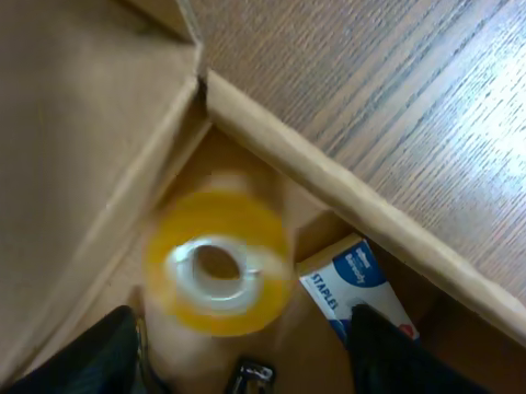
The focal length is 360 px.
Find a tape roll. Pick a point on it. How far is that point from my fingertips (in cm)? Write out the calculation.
Where the fingertips would meet: at (243, 323), depth ≈ 9.5 cm
Tape roll: at (218, 269), depth ≈ 14.0 cm
Ahead = object depth - fingertip depth = 14.0 - 9.5 = 4.5 cm
Right of the fingertips ≈ -1.0 cm
Down from the fingertips ≈ -0.6 cm
Distance = √(ahead² + right² + down²) = √(4.5² + (-1.0)² + (-0.6)²) = 4.6 cm
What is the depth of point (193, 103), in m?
0.144
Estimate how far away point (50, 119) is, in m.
0.141
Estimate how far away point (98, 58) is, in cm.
13.8
